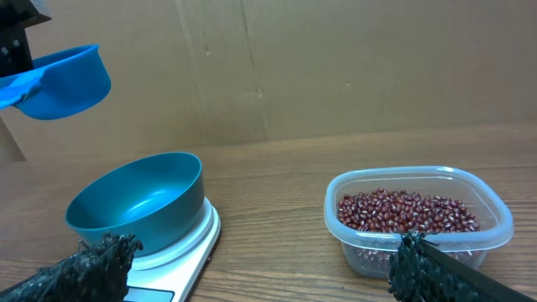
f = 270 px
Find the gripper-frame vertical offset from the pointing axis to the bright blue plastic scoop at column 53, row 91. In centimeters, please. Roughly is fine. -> Up: 2 cm
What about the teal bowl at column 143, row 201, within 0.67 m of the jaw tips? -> Yes
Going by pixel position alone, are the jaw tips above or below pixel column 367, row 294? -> Above
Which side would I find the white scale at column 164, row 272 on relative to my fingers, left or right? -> Left
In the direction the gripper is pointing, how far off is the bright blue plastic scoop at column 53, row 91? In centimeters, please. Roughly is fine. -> 16 cm
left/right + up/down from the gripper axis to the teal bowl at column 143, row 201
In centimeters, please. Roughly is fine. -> Left: 19 cm, down: 17 cm
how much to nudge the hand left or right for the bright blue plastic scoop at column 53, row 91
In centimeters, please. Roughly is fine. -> Left: 18 cm
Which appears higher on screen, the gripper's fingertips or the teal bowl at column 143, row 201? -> The teal bowl at column 143, row 201
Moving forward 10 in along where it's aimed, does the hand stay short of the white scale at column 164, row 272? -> No
